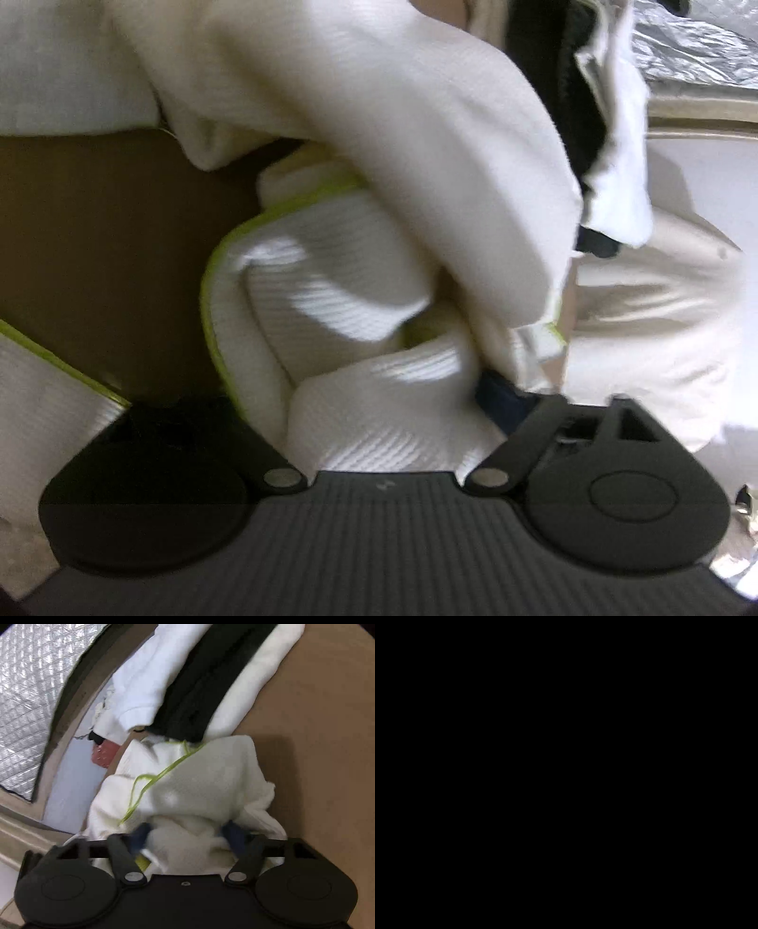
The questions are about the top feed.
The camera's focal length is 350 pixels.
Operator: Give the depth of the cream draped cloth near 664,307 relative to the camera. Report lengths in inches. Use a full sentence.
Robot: The cream draped cloth near 664,307 sits 30.8 in from the camera.
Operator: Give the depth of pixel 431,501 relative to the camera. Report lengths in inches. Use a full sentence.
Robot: Pixel 431,501 sits 2.2 in from the camera.
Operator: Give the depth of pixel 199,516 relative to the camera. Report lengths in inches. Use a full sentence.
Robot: Pixel 199,516 sits 1.9 in from the camera.
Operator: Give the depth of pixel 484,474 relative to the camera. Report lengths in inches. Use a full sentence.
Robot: Pixel 484,474 sits 2.5 in from the camera.
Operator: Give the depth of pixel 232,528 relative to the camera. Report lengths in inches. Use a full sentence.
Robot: Pixel 232,528 sits 1.8 in from the camera.
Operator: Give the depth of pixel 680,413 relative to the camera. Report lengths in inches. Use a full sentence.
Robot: Pixel 680,413 sits 30.2 in from the camera.
